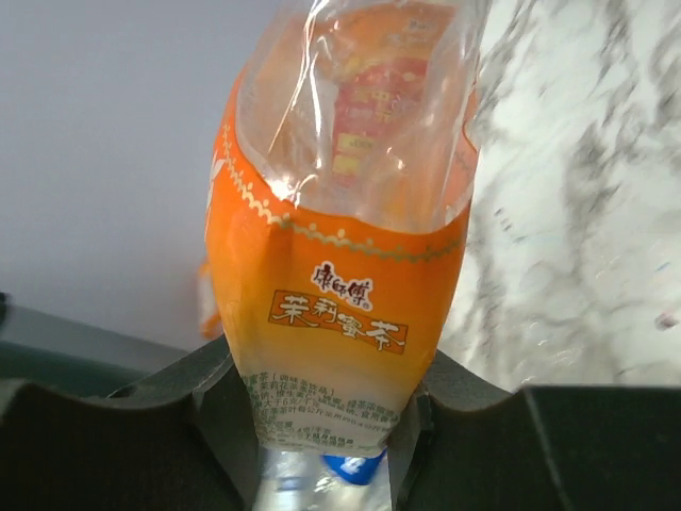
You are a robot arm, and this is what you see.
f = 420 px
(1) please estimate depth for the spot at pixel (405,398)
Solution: 2.8 inches
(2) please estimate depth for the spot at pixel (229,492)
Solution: 3.3 inches
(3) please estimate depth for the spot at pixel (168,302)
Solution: 25.1 inches
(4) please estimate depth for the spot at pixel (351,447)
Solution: 3.9 inches
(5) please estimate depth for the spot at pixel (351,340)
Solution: 2.9 inches
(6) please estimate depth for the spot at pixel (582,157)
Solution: 13.3 inches
